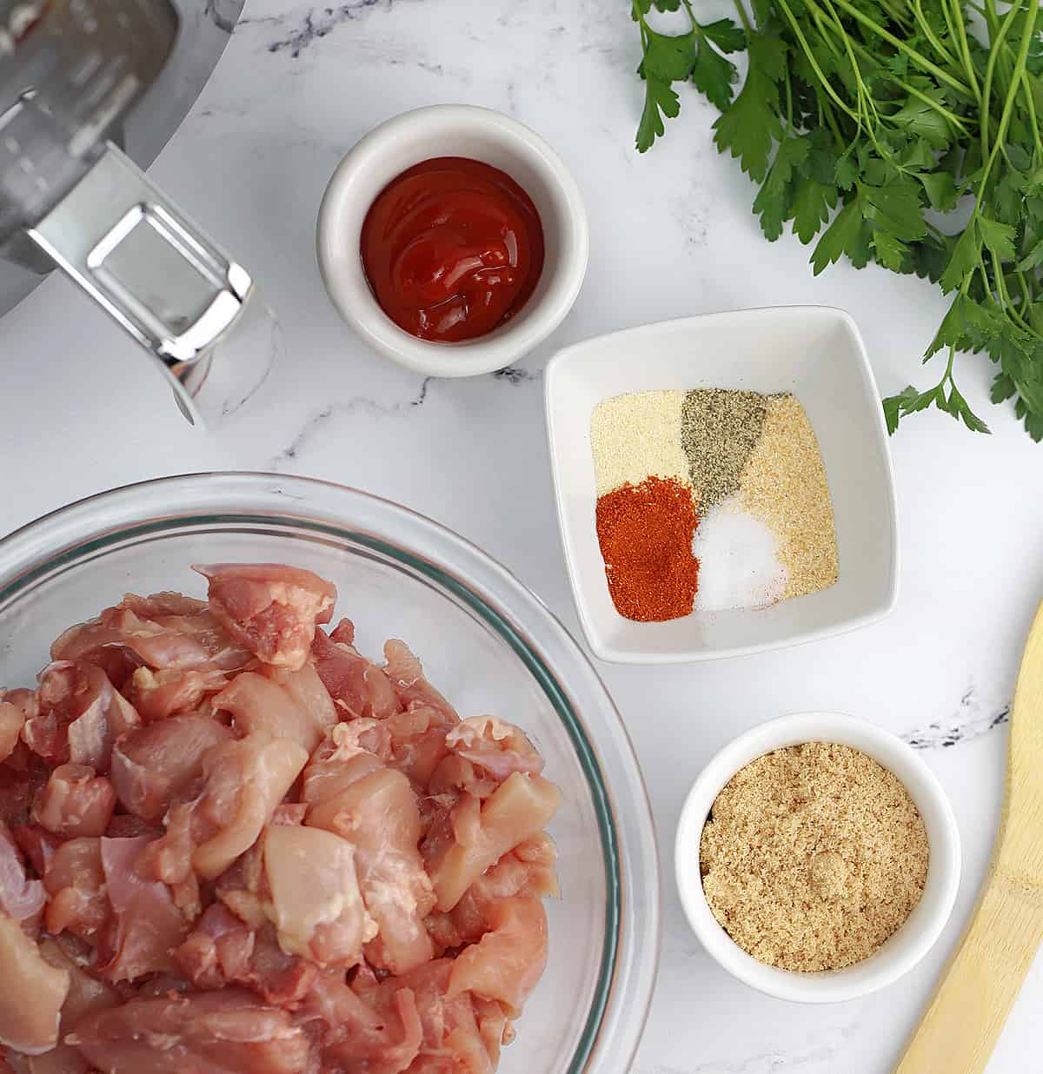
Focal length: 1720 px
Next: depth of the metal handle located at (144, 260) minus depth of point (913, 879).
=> -88mm
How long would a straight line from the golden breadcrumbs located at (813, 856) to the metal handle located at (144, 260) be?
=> 268mm
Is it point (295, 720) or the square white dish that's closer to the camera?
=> point (295, 720)
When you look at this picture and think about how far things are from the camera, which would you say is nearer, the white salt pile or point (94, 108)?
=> point (94, 108)
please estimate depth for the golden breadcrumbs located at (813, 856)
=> 532mm
